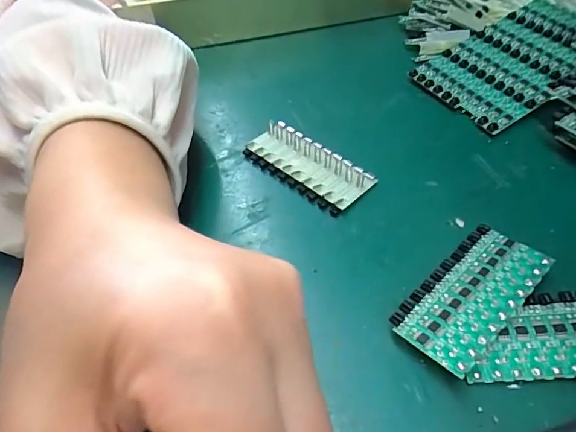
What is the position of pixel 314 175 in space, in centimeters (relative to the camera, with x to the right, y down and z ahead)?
(1.6, -2.4, 24.9)

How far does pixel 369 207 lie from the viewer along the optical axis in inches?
9.48

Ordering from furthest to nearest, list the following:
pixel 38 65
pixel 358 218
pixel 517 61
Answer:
pixel 517 61 > pixel 358 218 > pixel 38 65

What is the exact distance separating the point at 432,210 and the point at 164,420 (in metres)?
0.196

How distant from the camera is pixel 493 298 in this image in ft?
0.619

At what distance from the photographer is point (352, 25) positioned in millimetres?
376

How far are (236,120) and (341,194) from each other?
0.246 metres

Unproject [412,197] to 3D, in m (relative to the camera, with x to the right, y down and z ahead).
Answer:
(0.071, -0.011, 0.245)

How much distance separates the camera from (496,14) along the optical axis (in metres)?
0.331

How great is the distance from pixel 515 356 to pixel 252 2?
308 millimetres

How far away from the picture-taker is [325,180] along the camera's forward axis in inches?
9.72

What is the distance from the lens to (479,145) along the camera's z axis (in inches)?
10.51

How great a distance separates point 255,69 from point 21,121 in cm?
24.6

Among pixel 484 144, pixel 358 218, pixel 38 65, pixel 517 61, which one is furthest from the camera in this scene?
pixel 517 61

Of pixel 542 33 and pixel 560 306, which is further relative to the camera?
pixel 542 33

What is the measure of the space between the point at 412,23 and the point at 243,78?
154mm

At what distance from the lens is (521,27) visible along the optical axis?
319mm

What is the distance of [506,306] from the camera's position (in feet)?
0.607

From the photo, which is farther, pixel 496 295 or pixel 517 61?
pixel 517 61

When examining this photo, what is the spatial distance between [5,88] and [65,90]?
24 mm

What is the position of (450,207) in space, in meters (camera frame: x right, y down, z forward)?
(0.090, -0.005, 0.237)

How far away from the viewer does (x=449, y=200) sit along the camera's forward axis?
0.240 metres

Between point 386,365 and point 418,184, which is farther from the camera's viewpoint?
point 418,184
